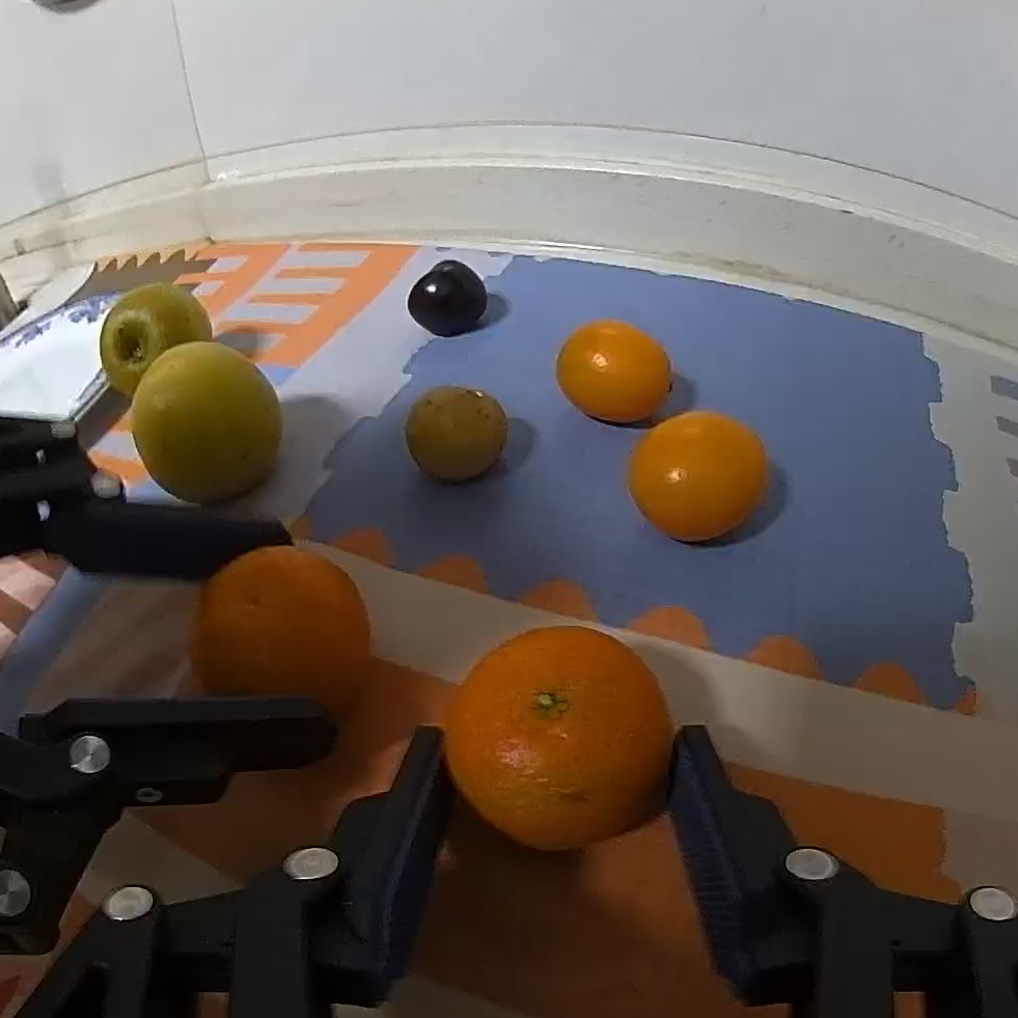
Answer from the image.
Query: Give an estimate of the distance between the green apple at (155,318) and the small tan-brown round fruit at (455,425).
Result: 0.141 m
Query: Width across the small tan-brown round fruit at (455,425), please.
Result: 0.028 m
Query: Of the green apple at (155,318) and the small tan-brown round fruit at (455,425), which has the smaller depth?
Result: The small tan-brown round fruit
